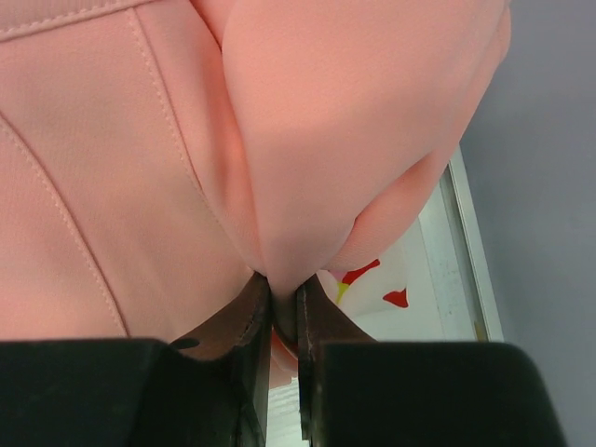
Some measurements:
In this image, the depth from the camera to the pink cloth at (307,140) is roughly 0.097 m.
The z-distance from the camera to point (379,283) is 0.183 m.
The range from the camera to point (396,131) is 0.103 m.
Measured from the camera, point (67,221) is 0.122 m away.
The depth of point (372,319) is 0.196 m.
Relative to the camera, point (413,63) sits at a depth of 0.096 m.
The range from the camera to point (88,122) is 0.112 m.
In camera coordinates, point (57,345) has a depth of 0.034 m.
